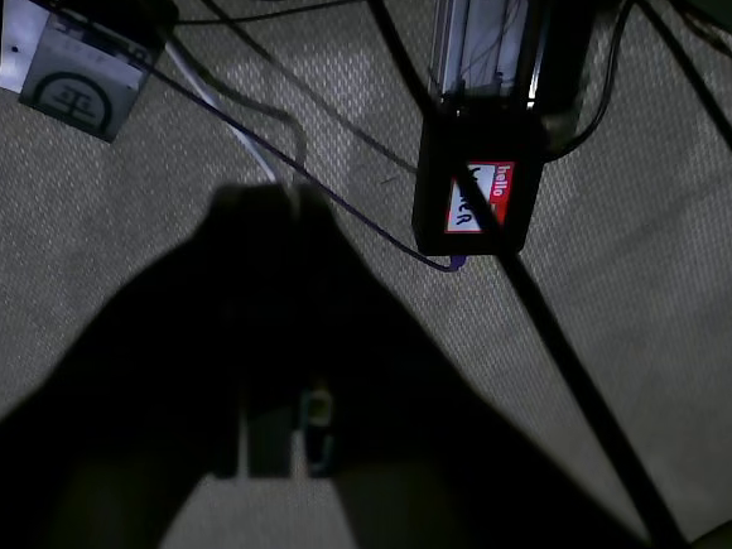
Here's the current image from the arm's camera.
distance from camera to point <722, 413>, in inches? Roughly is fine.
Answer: Approximately 43 in.
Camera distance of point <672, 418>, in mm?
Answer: Approximately 1084 mm.
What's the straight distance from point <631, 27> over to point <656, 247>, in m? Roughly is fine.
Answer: Approximately 0.29 m.
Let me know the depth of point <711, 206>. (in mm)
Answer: Approximately 846 mm.
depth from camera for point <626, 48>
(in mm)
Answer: Approximately 715 mm.
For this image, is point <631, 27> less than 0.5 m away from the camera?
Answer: No.
